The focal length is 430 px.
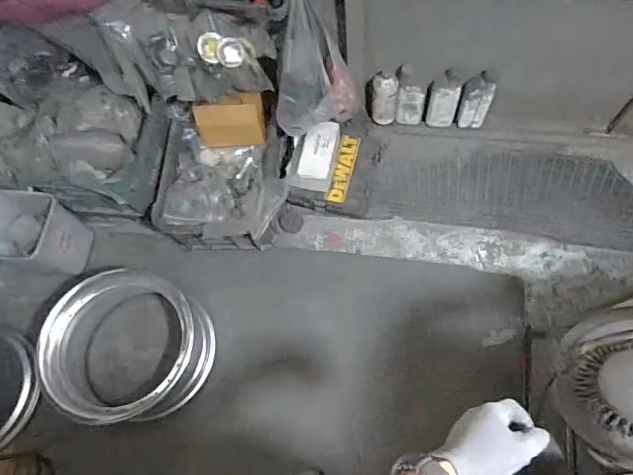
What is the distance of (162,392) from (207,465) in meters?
0.302

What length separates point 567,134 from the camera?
1353 mm

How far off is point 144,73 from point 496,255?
44.85 inches

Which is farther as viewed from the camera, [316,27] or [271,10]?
[316,27]

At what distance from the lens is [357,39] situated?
1.227 metres

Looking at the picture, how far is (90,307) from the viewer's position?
1.290 meters

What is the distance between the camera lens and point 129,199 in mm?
1327

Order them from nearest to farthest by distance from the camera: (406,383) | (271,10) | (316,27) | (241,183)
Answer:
1. (271,10)
2. (316,27)
3. (406,383)
4. (241,183)

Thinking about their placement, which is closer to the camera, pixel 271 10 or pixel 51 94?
pixel 271 10

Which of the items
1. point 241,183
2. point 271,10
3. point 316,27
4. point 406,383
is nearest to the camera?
point 271,10

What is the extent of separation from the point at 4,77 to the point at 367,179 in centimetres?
102.9

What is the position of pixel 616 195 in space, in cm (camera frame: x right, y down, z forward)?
(99.8, -14.1, 131.6)

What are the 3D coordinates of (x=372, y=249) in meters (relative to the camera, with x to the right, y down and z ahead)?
(0.189, 0.041, 1.378)

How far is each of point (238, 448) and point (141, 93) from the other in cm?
106.1

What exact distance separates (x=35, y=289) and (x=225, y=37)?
0.929 meters

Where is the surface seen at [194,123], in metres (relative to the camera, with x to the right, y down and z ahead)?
(-0.366, -0.348, 1.398)

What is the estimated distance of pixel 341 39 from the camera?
1.261 metres

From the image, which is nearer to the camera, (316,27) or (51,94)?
(316,27)

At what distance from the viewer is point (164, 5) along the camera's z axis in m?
1.034

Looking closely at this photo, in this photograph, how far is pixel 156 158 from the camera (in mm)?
1356

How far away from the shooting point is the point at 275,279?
4.652 ft

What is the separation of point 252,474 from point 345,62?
4.111 ft

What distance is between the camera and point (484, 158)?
142.5 cm
